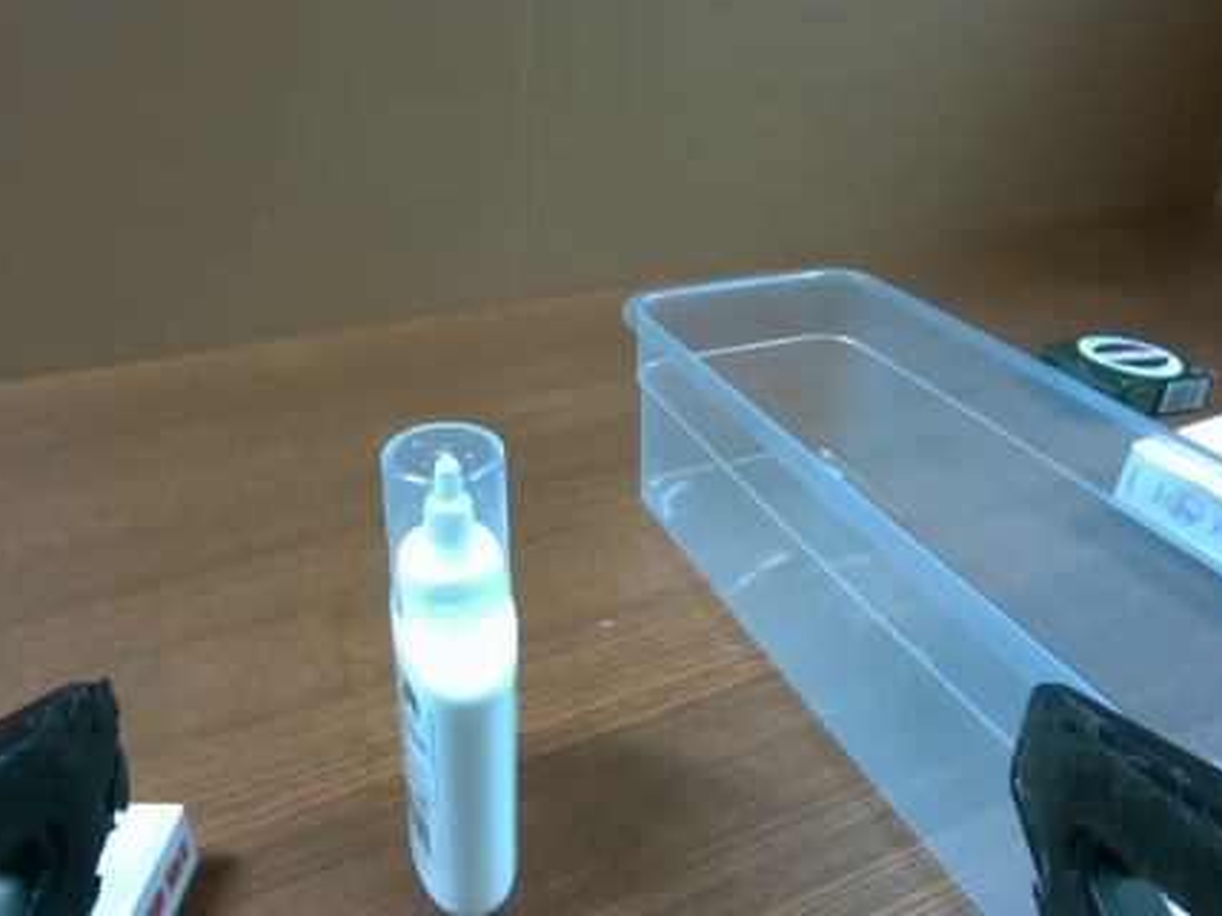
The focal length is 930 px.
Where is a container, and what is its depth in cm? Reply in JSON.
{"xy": [880, 462], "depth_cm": 45.2}
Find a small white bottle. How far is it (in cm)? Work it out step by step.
Position in the image: (442, 459)
Endpoints: (398, 673), (515, 665)
Size in the image = √((515 − 398)² + (673 − 665)²) = 117 px
True size ≈ 2.8 cm
Depth = focal length × true size / size in the image = 930 × 2.8 / 117 = 22.3 cm
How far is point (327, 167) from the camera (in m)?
0.570
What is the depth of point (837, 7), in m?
0.663
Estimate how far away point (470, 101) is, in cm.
58.8
